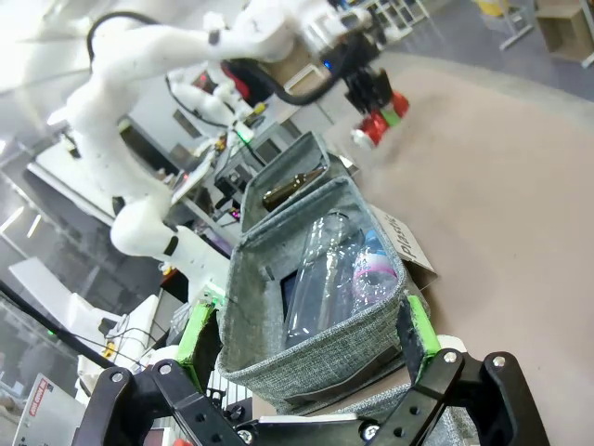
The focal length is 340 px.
Input: Tell me which of pixel (15, 235) and pixel (353, 122) sits nearer to the lens.
Output: pixel (353, 122)
Input: Is pixel (503, 143) in front of pixel (109, 252), as seen from the camera? Yes or no?
Output: yes
Input: Which one is more in the foreground, pixel (98, 229) or pixel (464, 216)?
Output: pixel (464, 216)
Input: Has pixel (63, 16) got more than 3.9 metres of space between it and the camera? Yes or no?
Output: no
Input: how far is pixel (98, 229) from pixel (464, 216) in real life
Output: 3.68 metres
